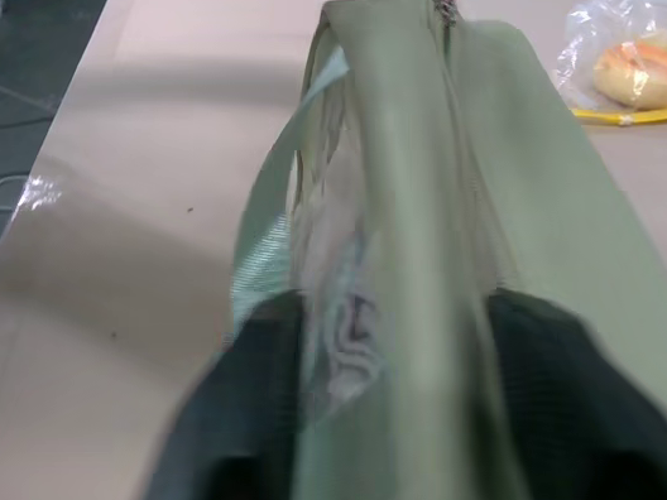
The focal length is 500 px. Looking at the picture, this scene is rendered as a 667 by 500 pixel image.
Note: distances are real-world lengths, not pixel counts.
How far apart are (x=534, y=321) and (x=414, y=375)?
0.82 inches

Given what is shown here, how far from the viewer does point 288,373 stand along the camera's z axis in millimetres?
71

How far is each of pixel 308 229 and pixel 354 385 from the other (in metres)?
0.057

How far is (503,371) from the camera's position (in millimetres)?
78

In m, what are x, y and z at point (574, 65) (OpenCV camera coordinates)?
(0.228, -0.175, 0.465)

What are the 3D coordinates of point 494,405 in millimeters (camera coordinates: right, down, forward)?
(25, 25, 78)

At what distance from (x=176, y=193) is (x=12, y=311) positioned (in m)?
0.118

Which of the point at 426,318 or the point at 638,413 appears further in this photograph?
the point at 426,318

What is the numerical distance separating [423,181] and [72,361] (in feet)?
0.726

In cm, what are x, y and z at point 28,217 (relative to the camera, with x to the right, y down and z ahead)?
(-18.6, -2.0, 30.9)

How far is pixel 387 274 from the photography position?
89mm

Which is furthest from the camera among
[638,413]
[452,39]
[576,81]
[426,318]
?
[576,81]

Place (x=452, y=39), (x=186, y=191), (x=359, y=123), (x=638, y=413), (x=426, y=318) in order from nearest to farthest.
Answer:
(x=638, y=413), (x=426, y=318), (x=359, y=123), (x=452, y=39), (x=186, y=191)

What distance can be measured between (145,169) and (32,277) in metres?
0.106

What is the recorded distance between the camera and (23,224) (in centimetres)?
30.6

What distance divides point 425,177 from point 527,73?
86mm

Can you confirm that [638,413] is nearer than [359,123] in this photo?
Yes

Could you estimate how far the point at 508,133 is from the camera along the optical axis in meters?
0.138

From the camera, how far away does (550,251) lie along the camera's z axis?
124mm

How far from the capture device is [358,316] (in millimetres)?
95

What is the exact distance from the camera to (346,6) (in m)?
0.147

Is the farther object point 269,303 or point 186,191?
point 186,191

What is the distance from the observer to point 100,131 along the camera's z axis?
373 mm
